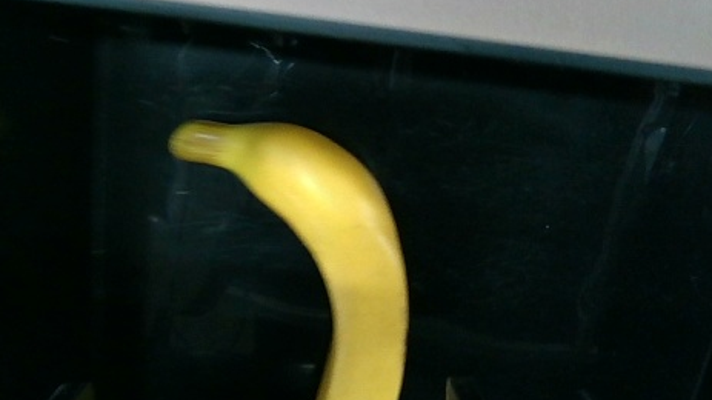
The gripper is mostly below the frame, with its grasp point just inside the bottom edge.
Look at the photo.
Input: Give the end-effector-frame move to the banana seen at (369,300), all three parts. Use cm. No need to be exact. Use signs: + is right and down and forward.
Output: (+3, +0, +7)
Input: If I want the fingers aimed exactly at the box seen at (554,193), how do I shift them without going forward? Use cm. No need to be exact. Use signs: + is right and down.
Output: (+12, -4)
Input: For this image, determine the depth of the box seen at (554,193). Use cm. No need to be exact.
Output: 26
